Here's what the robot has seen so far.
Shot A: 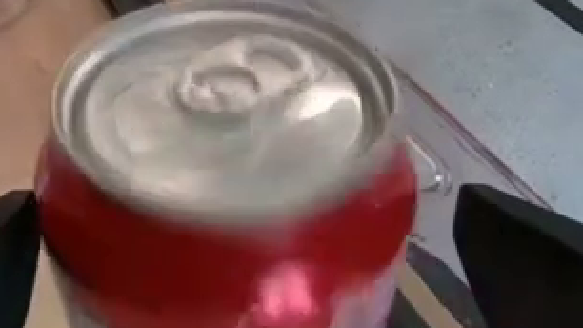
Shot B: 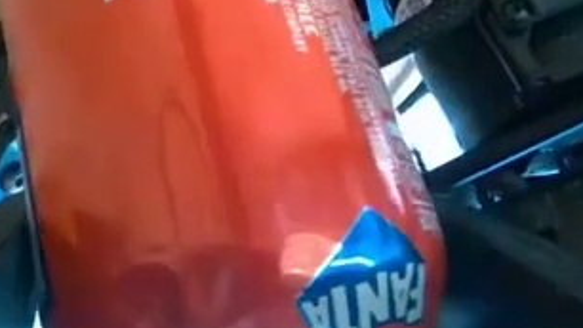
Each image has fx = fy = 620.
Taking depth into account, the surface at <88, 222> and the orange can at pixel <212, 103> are 23 millimeters apart.
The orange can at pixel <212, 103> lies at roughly 81 millimeters from the camera.
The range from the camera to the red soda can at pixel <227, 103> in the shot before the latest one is 93 millimeters.
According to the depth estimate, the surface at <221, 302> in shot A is 87 millimeters from the camera.
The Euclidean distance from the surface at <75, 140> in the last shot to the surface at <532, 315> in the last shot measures 65 millimeters.
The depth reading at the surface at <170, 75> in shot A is 97 millimeters.
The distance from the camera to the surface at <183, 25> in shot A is 103 millimeters.
